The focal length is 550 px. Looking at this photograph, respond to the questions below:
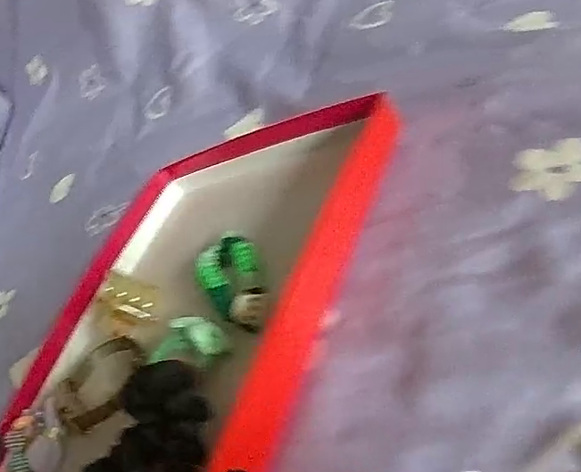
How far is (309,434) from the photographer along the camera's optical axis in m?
0.199

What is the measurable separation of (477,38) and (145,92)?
36.6 centimetres

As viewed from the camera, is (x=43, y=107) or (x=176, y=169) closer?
(x=176, y=169)

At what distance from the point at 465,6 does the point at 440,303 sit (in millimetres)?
270

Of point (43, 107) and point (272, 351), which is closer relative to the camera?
point (272, 351)

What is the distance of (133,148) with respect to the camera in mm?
537

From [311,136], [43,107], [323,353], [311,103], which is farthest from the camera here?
[43,107]

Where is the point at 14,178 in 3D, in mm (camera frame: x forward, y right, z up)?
(681, -374, 92)

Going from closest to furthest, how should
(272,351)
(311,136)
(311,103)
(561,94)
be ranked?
(272,351), (561,94), (311,136), (311,103)

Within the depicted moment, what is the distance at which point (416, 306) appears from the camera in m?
0.222

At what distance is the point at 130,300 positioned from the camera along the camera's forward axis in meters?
0.323

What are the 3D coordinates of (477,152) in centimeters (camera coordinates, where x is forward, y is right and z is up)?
(27.3, 9.6, 4.6)

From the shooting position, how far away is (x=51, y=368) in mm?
340

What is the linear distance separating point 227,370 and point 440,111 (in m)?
0.193

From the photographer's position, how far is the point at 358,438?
186mm

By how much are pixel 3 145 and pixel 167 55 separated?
0.359 metres

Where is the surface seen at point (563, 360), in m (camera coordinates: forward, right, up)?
(0.168, 0.093, -0.040)

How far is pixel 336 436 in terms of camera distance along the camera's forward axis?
19.2cm

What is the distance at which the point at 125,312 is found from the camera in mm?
322

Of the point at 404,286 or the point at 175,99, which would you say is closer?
the point at 404,286

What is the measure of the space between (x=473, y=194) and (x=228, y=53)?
13.73 inches

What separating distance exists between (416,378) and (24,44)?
0.719m

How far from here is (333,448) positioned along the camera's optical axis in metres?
0.189
